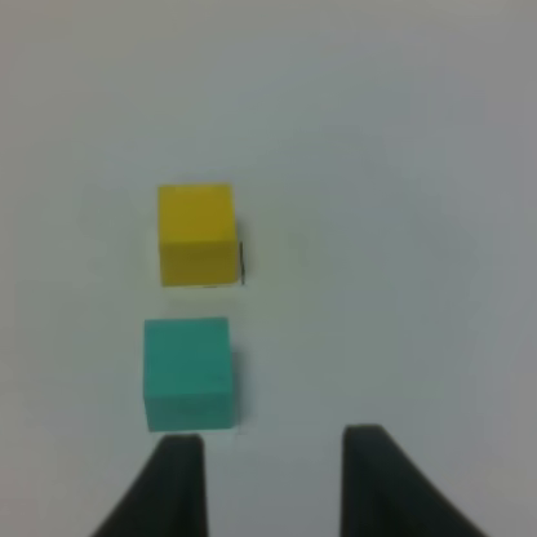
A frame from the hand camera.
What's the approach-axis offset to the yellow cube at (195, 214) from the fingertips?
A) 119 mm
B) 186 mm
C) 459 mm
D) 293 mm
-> D) 293 mm
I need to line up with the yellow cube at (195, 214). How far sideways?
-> 17 mm left.
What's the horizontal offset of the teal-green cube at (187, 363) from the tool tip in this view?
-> 20 mm left.
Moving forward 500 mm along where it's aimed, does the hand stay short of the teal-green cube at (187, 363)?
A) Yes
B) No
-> B) No
